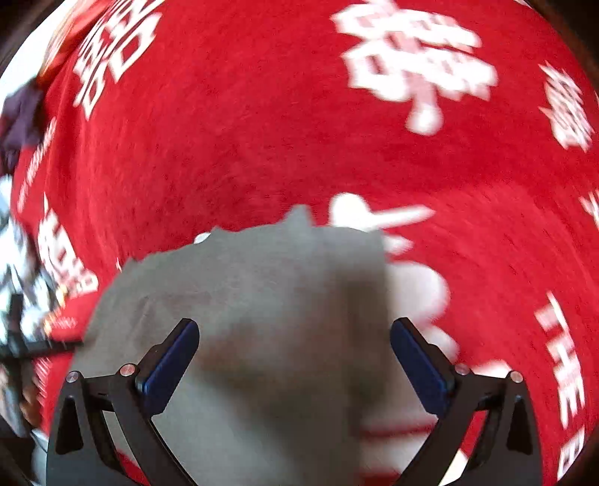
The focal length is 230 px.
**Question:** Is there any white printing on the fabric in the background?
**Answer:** Yes, there is white printing on the fabric.

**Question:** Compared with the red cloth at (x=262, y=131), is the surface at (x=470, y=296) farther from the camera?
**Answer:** No

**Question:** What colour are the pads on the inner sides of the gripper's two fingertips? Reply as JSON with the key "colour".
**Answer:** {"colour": "dark blue"}

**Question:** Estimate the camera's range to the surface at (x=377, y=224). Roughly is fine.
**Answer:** 246 mm

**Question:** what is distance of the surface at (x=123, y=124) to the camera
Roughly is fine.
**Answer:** 230 mm

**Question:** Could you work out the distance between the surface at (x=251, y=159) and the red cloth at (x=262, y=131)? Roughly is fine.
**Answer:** 37 mm

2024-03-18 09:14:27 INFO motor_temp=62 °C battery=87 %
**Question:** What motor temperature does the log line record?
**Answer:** 62 °C

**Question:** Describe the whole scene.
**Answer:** A gripper with two black fingers reaches in from the bottom of the view towards a plain grey cloth. The cloth lies in front of a large red fabric printed with white patterns and lettering. At the left edge there are some blurry items, including something black.

